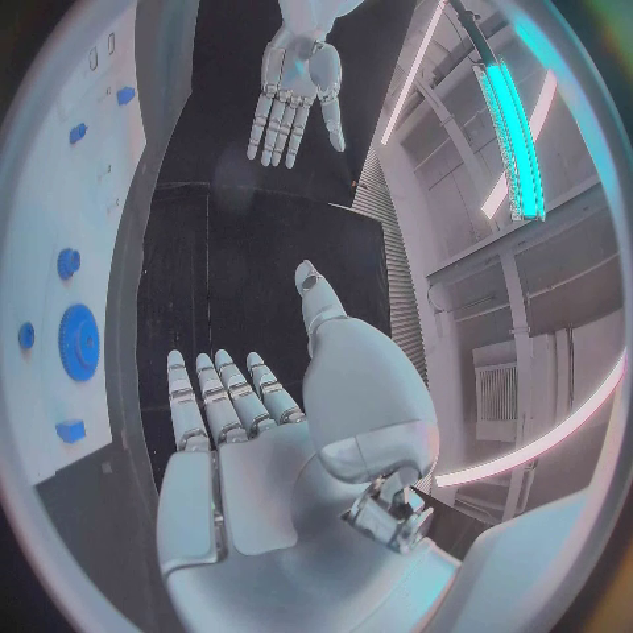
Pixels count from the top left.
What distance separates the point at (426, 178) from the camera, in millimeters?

~2002 millimeters.

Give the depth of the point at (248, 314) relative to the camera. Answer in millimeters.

~738 millimeters.

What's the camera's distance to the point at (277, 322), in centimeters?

~77.4 centimeters.

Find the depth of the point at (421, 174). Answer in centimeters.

~202.6 centimeters.

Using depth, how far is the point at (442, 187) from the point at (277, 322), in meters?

~2.729 meters.

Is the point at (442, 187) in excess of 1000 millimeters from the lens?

Yes.

